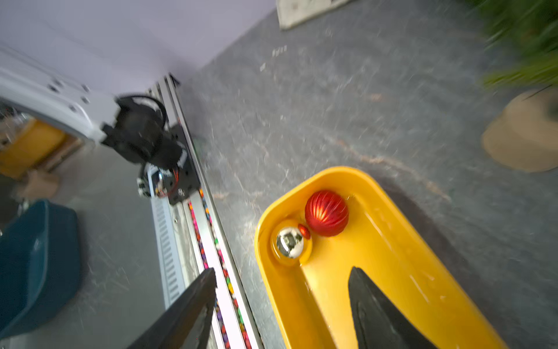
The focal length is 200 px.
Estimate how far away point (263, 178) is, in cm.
35.4
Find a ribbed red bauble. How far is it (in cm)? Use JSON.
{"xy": [326, 213], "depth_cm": 24.3}
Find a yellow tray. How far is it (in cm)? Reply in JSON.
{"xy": [392, 257], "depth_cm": 24.7}
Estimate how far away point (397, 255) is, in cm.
24.5
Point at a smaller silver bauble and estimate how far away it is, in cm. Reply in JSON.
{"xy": [290, 242], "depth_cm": 24.9}
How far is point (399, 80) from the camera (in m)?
0.340
